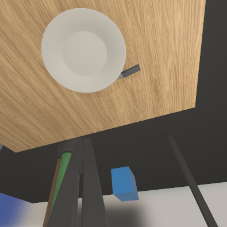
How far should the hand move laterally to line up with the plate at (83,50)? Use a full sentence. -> Taken left-right from the claw, the plate is located 0.011 metres left.
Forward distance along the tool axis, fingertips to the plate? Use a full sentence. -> The remaining forward travel before the fingers are even with the plate is 0.208 metres.
